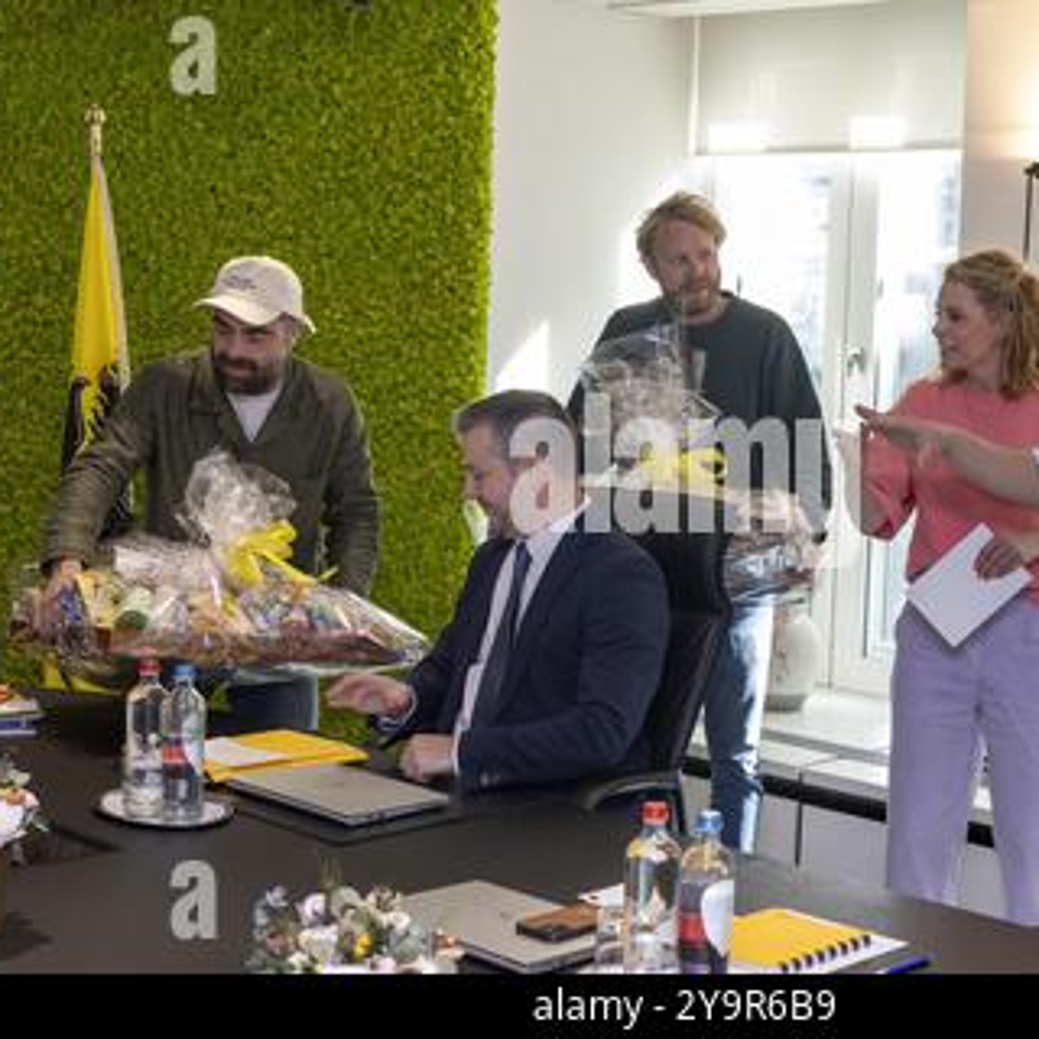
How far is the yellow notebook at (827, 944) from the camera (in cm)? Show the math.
Endpoints: (730, 943), (905, 943)
Real size: about 19.0 cm
Size in the image = 905 - 730 = 175 px
Focal length: about 1820 px
Depth = focal length * real size / size in the image = 1820 * 19.0 / 175 = 197.6 cm
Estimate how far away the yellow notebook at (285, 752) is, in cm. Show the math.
Endpoints: (204, 767), (362, 748)
Real size: about 25.3 cm
Size in the image = sqrt((362 - 204)^2 + (767 - 748)^2) = 159 px
Depth = focal length * real size / size in the image = 1820 * 25.3 / 159 = 289.6 cm
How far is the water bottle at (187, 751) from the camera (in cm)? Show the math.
Endpoints: (185, 663), (181, 821)
Real size: about 21.5 cm
Size in the image = sqrt((185 - 181)^2 + (821 - 663)^2) = 158 px
Depth = focal length * real size / size in the image = 1820 * 21.5 / 158 = 247.7 cm
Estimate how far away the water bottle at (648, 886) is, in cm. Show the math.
Endpoints: (653, 799), (649, 972)
Real size: about 17.6 cm
Size in the image = sqrt((653 - 649)^2 + (972 - 799)^2) = 173 px
Depth = focal length * real size / size in the image = 1820 * 17.6 / 173 = 185.2 cm
